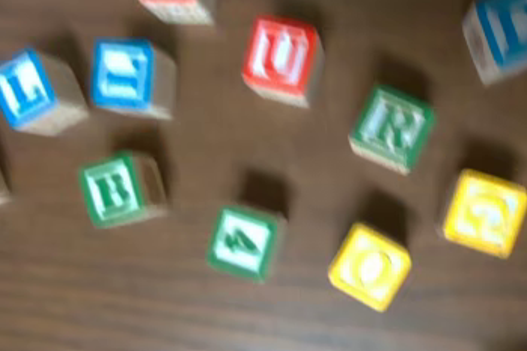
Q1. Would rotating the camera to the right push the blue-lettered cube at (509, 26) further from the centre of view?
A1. No.

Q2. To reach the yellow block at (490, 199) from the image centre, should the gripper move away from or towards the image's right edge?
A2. Towards.

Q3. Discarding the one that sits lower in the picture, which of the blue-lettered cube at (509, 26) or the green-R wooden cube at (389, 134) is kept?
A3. The blue-lettered cube.

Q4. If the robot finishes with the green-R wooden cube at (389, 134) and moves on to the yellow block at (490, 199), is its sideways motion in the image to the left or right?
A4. Right.

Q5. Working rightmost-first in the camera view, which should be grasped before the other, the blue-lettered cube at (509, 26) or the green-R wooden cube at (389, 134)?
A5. The blue-lettered cube.

